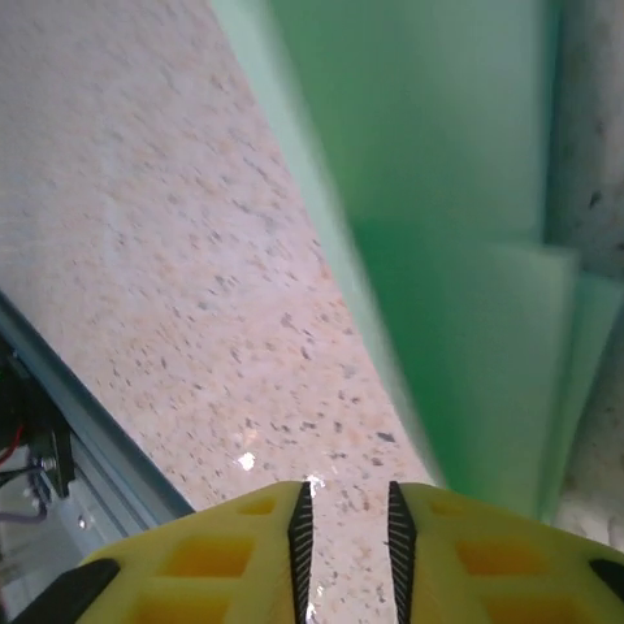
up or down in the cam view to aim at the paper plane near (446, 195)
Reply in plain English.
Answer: Aiming the end effector at the paper plane near (446, 195) requires, in the camera image, a move up.
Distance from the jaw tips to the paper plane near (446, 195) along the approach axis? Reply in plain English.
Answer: Looking down the gripper's axis, the fingertips are behind the paper plane near (446, 195) by 3.0cm.
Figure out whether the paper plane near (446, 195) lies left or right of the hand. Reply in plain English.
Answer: Measured against the claw, the paper plane near (446, 195) lies right.
